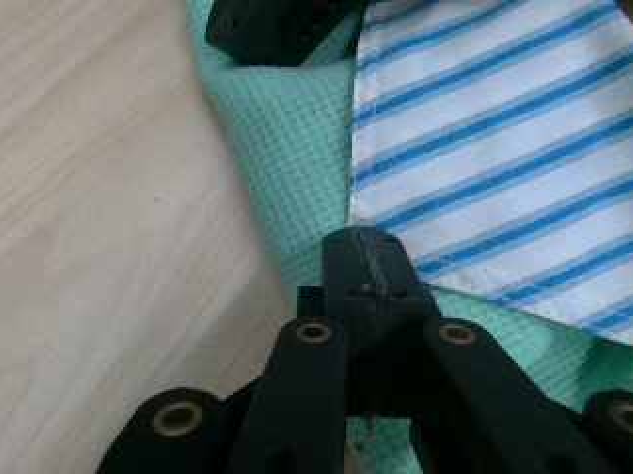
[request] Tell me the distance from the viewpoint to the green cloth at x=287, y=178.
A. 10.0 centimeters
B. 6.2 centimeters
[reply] A.
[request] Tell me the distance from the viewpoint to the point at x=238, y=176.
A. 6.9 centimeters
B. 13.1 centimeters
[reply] B.
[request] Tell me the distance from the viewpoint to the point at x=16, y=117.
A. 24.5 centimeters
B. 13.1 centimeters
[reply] B.
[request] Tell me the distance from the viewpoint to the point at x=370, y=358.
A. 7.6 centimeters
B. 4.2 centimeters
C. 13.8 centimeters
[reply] A.
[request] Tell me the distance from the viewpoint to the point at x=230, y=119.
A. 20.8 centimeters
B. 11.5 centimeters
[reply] B.
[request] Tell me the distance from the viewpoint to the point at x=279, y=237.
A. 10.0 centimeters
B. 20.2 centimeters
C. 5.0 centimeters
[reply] A.
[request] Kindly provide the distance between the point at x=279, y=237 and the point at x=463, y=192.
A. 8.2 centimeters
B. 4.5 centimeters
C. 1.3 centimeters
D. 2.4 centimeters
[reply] B.
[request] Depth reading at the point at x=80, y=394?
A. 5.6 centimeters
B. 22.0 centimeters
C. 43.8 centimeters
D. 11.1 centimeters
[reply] D.
